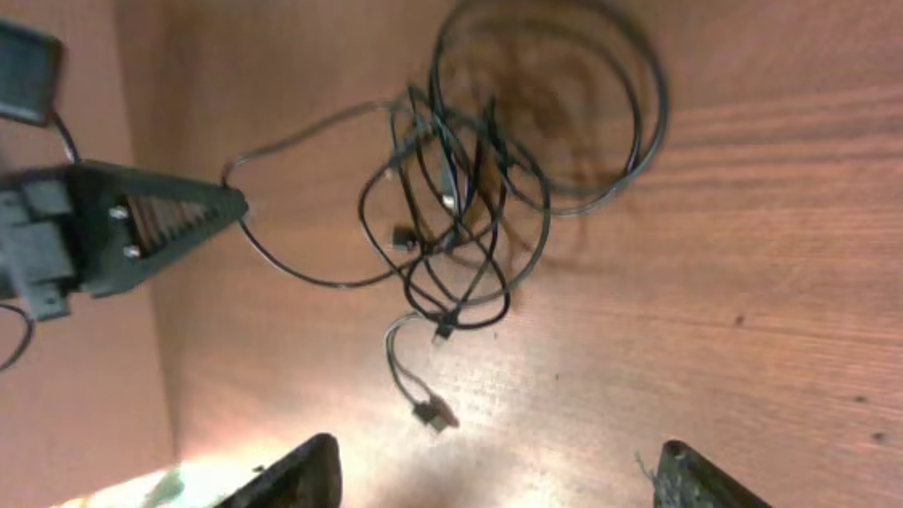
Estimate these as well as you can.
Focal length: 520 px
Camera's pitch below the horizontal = 43°
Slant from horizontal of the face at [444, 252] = 0°
